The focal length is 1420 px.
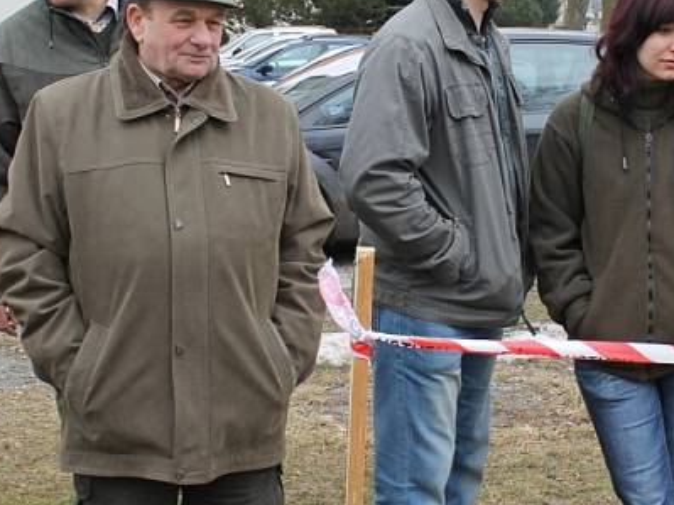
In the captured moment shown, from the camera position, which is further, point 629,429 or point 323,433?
point 323,433

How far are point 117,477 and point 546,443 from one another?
11.2 feet

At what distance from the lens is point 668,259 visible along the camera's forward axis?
3.79 meters

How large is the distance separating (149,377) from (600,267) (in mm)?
1411

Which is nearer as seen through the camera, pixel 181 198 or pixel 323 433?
pixel 181 198

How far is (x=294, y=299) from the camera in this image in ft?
10.8

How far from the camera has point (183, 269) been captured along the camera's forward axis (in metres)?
3.03

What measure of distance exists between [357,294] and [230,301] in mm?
471

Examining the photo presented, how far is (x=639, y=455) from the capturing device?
3.81 metres

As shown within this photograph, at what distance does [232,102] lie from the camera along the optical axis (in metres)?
3.20

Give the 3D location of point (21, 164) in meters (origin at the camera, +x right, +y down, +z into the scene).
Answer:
(-0.69, -0.19, 3.16)

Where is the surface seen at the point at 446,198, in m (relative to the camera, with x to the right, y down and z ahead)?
(0.30, -0.15, 3.82)

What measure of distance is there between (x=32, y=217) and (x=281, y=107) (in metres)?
0.62

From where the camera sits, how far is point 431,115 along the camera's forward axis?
379cm

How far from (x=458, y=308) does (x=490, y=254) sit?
0.56 ft

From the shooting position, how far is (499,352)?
3.82 metres

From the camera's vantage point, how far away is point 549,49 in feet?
36.4

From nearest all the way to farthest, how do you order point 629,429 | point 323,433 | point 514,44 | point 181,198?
point 181,198 < point 629,429 < point 323,433 < point 514,44

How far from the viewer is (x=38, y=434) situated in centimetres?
649

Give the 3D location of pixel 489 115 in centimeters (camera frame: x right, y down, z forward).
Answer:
(42, -37, 386)

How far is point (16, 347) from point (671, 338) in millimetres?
5291

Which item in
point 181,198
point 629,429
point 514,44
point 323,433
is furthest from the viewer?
point 514,44

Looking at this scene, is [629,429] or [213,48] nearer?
[213,48]
